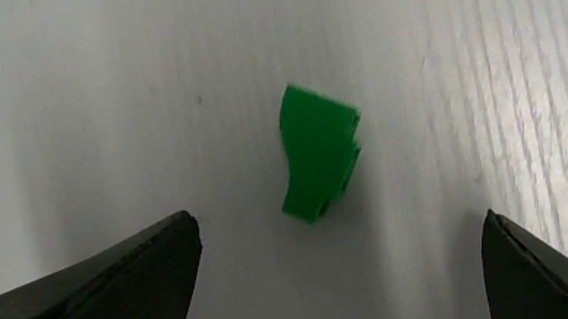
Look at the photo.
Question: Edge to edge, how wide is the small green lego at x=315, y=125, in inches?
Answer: 0.8

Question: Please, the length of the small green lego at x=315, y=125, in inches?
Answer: 1.3

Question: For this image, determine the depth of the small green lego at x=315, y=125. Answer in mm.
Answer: 149

